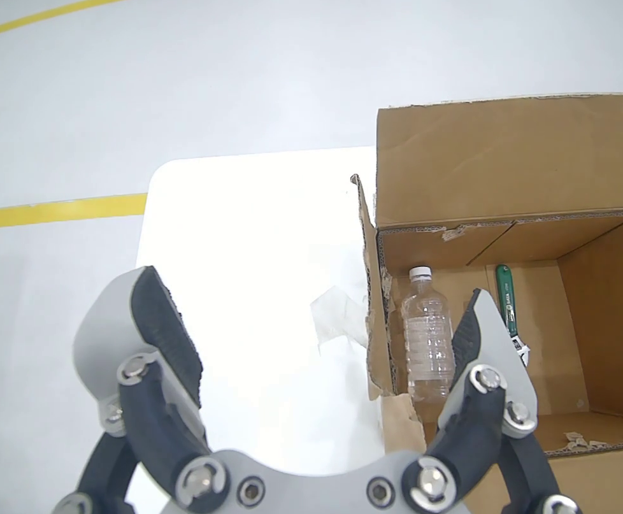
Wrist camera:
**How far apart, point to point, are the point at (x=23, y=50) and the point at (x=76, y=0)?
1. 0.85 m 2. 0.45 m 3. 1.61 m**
2

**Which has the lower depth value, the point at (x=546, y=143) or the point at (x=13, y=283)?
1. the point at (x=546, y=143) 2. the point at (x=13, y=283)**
1

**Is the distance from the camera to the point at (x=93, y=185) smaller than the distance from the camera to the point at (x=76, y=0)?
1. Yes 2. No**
1

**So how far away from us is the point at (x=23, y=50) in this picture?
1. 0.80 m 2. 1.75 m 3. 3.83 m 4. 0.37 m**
2

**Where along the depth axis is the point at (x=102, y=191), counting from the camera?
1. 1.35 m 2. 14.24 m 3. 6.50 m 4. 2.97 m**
1

